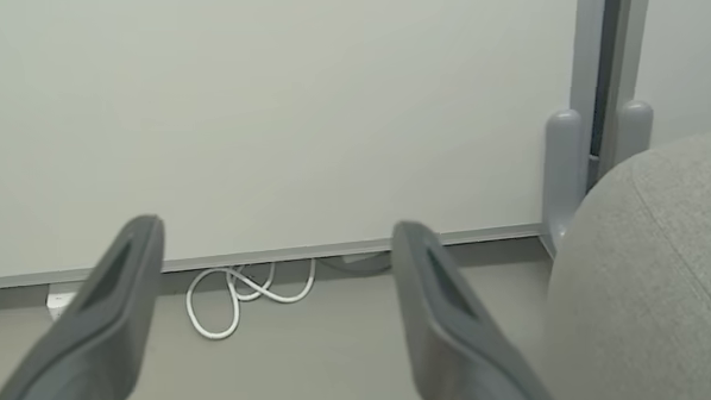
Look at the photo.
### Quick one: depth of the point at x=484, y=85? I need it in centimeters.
I'd say 70.9 centimeters.

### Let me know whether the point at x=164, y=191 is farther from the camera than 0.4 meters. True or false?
true

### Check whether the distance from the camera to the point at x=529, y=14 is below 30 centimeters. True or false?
false

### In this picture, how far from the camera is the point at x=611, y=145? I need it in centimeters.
Somewhere near 75.5 centimeters.

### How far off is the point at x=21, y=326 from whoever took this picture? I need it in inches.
Estimated at 33.6 inches.

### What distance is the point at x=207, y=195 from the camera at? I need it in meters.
Roughly 0.776 meters from the viewpoint.

